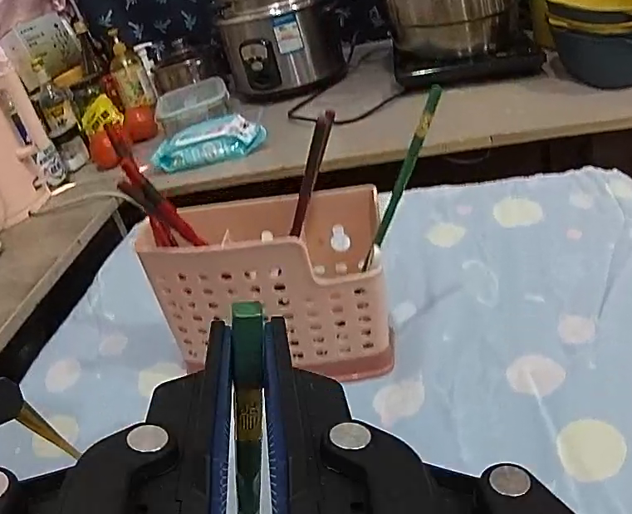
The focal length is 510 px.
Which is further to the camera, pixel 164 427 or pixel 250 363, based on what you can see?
pixel 250 363

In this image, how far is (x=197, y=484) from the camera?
72mm

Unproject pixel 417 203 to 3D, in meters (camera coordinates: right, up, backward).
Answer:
(0.126, 0.065, -0.628)

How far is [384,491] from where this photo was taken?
6.8 centimetres

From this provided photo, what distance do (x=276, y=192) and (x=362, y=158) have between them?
0.497 ft

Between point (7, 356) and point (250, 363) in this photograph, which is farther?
point (7, 356)

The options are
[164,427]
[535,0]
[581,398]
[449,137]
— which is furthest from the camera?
[535,0]

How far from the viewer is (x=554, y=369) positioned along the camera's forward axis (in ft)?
1.24

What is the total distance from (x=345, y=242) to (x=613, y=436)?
26.6 centimetres

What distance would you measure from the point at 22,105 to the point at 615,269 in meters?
0.85

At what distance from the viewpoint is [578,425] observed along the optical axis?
1.082 feet

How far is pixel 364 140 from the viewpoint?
2.505 ft

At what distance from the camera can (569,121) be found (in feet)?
2.19

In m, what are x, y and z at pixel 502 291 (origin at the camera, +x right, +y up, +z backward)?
(0.178, -0.034, -0.468)

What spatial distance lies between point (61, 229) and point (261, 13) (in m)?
0.56

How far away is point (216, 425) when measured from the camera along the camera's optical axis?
85 millimetres

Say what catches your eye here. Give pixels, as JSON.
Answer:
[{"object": "gold spoon handle", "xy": [47, 429]}]

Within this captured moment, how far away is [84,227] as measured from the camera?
682 millimetres
